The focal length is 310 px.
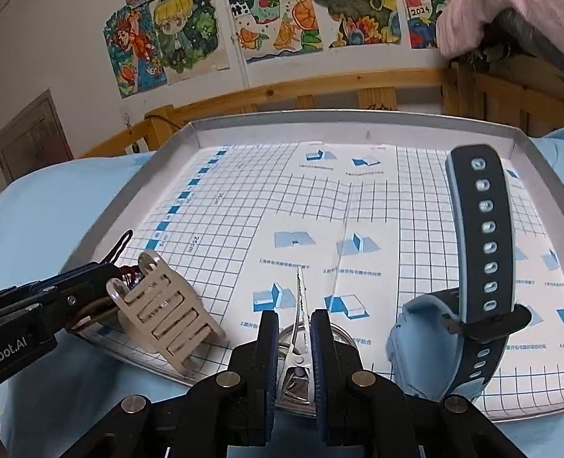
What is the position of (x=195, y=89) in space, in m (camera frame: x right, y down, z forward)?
(-0.318, -0.510, 1.011)

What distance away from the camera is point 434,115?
0.25 meters

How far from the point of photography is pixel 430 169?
0.24m

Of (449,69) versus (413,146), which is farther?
(449,69)

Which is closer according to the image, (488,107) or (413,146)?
(413,146)

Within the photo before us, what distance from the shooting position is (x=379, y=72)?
0.82m

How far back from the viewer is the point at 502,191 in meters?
0.07

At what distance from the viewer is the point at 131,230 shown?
24.2 cm

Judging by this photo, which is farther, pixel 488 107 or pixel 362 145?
pixel 488 107

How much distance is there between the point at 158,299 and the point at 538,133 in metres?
0.71

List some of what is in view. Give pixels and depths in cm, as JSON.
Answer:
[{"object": "silver toothed hair clip", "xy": [301, 298], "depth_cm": 16.5}, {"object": "blue watch strap", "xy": [481, 254], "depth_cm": 7.1}]

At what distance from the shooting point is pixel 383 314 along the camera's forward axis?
153 mm

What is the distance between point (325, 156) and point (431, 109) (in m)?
0.80

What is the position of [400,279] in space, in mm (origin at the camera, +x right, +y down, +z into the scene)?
(69, 29, 167)

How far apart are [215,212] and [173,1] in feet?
3.43

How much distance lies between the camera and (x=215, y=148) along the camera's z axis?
33.0cm

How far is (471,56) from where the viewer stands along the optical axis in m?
0.58

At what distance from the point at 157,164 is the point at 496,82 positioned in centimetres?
77.1
